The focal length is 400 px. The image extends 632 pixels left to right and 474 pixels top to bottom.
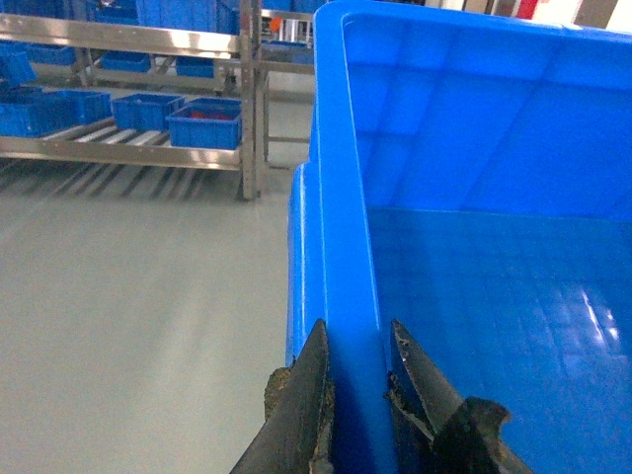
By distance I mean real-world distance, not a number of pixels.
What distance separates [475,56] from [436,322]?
0.167 metres

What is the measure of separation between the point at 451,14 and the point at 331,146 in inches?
4.86

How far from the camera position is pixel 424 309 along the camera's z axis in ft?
0.928

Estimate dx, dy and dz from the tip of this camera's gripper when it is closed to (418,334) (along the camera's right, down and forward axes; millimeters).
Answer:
(53, 36, 170)

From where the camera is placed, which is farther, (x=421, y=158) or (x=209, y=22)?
(x=209, y=22)

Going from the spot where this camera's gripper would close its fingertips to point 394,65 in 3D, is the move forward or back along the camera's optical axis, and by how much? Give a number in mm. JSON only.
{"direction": "forward", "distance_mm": 120}

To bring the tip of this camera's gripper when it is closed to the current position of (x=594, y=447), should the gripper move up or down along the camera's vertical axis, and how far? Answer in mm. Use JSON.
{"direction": "down", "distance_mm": 96}

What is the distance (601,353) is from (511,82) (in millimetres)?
198

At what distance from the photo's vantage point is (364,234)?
0.385 feet

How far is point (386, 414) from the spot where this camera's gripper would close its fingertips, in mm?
21

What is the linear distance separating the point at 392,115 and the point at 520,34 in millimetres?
79

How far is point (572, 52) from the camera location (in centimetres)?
21.7

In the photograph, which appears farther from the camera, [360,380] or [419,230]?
[419,230]

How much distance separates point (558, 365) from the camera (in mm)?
271

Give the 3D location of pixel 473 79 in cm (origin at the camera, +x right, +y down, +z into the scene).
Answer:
(8.3, -9.5, 22.5)

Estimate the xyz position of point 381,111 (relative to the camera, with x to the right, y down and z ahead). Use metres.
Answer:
(0.035, -0.086, 0.252)

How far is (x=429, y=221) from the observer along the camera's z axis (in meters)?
0.330

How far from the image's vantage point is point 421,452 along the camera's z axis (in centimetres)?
7.1

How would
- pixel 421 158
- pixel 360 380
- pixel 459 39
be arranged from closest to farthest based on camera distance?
pixel 360 380
pixel 459 39
pixel 421 158

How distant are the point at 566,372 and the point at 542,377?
19 millimetres

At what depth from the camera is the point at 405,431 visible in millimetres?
77

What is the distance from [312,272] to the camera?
12.5cm

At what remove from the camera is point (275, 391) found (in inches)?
3.37

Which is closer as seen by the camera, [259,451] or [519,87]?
[259,451]

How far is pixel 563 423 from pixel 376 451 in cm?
22.1

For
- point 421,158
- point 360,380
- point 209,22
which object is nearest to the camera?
point 360,380

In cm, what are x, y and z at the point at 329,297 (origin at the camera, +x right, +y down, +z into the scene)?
(0.1, 1.3, 10.5)
